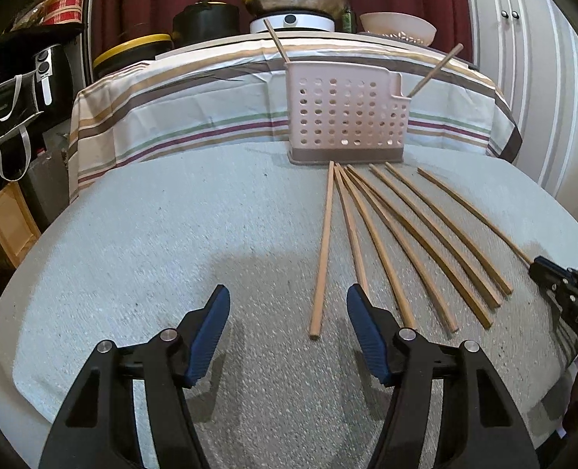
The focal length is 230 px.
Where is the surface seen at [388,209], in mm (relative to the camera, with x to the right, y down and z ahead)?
(103, -26, 226)

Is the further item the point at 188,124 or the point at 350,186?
the point at 188,124

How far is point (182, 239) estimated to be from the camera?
200mm

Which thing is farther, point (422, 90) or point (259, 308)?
point (422, 90)

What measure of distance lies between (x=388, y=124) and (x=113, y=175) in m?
0.518

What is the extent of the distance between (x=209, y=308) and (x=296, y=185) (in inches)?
7.95

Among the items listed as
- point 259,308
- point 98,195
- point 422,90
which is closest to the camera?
point 259,308

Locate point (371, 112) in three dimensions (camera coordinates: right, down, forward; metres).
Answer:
(0.117, -0.172, 0.282)

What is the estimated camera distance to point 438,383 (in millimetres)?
92

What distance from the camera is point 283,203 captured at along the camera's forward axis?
9.44 inches

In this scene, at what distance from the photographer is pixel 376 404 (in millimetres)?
91

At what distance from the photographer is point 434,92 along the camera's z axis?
0.408 meters

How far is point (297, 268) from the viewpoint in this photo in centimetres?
17.0

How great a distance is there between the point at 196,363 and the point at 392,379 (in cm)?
6.7

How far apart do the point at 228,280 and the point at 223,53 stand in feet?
1.610

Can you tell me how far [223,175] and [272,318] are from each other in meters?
0.227

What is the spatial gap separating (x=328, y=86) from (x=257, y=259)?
0.235m

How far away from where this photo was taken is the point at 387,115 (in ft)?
0.933

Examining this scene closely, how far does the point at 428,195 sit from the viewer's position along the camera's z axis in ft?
0.813

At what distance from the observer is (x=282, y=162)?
0.327 meters

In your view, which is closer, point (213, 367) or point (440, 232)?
point (213, 367)

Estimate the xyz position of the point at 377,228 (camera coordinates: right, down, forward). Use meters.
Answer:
(0.081, -0.006, 0.203)

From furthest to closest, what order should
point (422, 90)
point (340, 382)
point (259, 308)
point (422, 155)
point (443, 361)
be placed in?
point (422, 90) > point (422, 155) > point (259, 308) > point (340, 382) > point (443, 361)
